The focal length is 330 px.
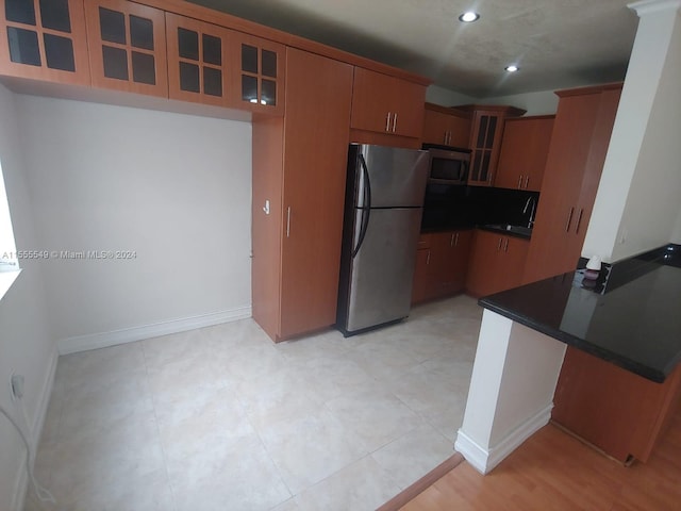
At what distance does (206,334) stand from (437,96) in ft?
11.9

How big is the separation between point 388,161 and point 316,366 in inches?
65.4

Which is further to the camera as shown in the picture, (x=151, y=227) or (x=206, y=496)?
(x=151, y=227)

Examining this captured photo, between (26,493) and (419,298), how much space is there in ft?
10.3

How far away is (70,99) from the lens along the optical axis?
211 cm

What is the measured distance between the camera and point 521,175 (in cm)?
360

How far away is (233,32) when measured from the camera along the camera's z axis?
2.00m

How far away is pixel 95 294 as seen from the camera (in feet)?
7.98

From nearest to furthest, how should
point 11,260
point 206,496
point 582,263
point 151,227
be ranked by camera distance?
point 206,496 → point 11,260 → point 582,263 → point 151,227

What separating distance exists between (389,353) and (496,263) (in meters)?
1.84

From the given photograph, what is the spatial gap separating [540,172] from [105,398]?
413 cm

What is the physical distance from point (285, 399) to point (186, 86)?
196cm

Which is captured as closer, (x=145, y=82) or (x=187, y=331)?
(x=145, y=82)

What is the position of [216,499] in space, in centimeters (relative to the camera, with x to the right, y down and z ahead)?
(-54, 106, 145)

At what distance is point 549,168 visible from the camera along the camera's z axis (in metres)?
3.05

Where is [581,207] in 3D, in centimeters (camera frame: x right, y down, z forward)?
(208, -42, 287)

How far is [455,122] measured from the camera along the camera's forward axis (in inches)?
142

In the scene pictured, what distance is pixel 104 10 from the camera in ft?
5.43

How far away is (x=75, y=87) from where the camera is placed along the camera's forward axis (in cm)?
172

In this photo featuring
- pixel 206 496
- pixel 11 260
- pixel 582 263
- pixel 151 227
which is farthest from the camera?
pixel 151 227

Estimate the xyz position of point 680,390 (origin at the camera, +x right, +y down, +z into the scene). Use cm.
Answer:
(195, 77, 191)

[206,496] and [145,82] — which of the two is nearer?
[206,496]

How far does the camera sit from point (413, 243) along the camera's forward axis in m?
3.03
